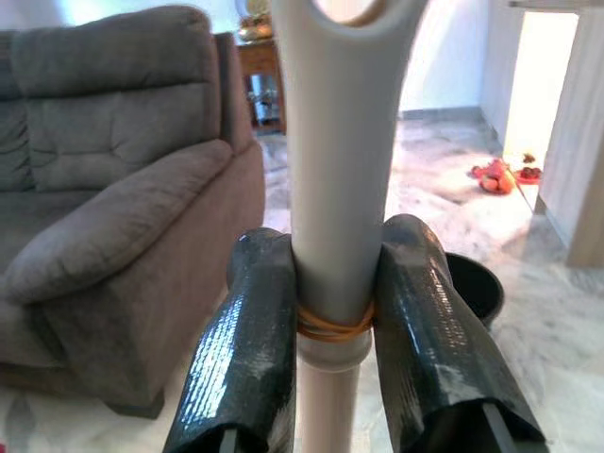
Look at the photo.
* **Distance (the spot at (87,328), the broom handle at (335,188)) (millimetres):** 916
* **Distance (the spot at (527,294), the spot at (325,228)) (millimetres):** 1335
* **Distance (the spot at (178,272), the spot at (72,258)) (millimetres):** 239
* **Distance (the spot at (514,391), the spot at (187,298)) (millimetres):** 958
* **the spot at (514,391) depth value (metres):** 0.063
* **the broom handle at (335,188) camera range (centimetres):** 7.0
